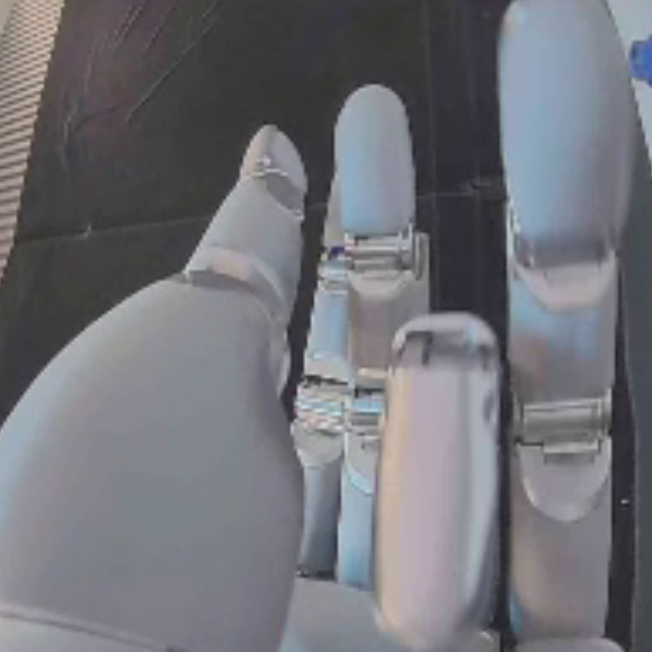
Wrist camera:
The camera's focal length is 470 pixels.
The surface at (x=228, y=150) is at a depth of 33.8 inches.
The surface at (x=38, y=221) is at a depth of 39.1 inches.
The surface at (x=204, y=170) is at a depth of 34.1 inches.
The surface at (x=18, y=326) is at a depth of 37.0 inches.
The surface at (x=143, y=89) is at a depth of 38.0 inches.
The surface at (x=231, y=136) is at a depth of 34.0 inches.
